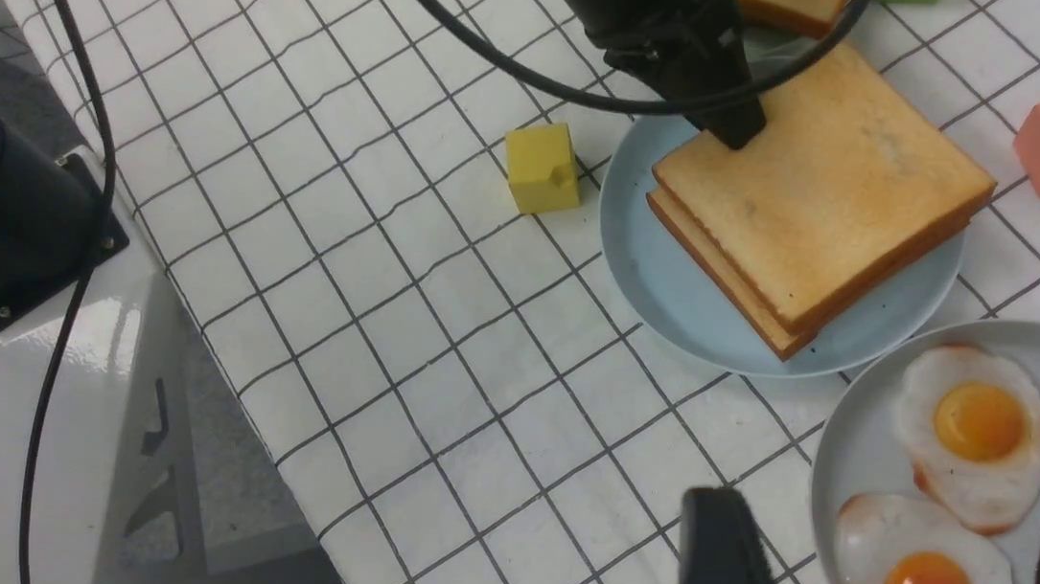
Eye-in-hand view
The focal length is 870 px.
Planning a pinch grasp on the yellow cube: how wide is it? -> 3.7 centimetres
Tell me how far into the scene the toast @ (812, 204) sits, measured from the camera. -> 42.6 centimetres
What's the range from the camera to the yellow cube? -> 47.4 centimetres
